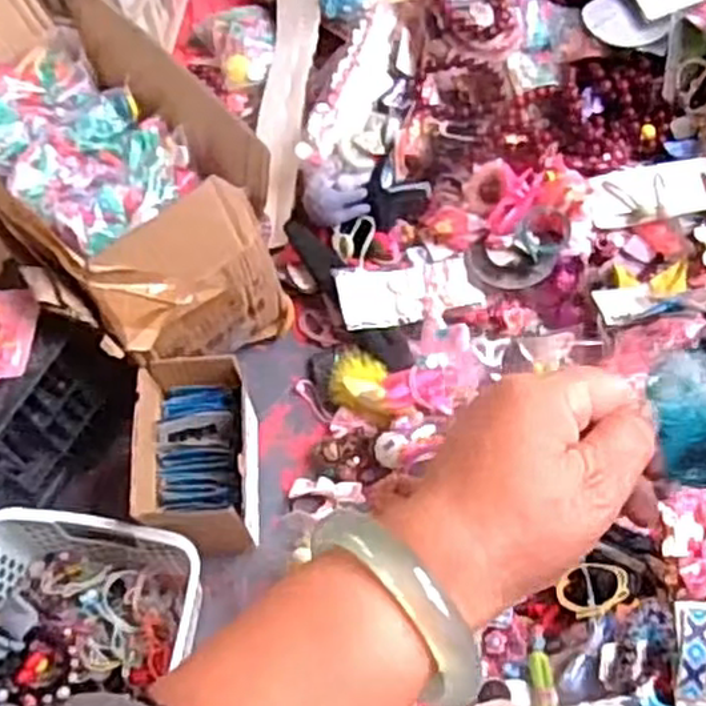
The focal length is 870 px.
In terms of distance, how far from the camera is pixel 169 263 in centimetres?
70.1

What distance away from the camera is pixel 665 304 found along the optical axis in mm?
787

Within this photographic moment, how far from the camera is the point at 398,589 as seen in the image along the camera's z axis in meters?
0.270

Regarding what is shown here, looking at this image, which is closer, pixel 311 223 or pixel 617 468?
pixel 617 468

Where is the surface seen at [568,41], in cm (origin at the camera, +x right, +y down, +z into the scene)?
(23.3, -33.5, 92.2)

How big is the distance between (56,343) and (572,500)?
55.0 centimetres

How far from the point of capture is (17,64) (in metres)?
0.803

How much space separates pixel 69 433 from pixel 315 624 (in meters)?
0.596

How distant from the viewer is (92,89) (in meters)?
0.797

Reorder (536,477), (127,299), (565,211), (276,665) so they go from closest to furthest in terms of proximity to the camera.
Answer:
(276,665) → (536,477) → (127,299) → (565,211)

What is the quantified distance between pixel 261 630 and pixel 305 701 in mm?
25

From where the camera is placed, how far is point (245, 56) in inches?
41.09

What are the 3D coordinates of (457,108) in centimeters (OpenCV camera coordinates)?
(11.3, -26.0, 92.1)

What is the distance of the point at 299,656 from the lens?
9.95 inches

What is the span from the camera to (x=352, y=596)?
0.866 ft

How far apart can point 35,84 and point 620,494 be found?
2.280ft

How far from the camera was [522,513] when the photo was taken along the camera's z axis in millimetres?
274

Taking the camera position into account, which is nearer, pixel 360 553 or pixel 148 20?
pixel 360 553

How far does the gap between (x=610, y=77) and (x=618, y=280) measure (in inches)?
9.69

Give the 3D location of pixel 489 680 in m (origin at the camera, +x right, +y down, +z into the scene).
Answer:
(0.115, 0.273, 0.717)

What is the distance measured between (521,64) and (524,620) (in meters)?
0.567

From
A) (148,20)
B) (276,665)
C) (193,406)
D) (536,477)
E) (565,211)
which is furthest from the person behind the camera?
(148,20)

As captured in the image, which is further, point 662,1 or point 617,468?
point 662,1
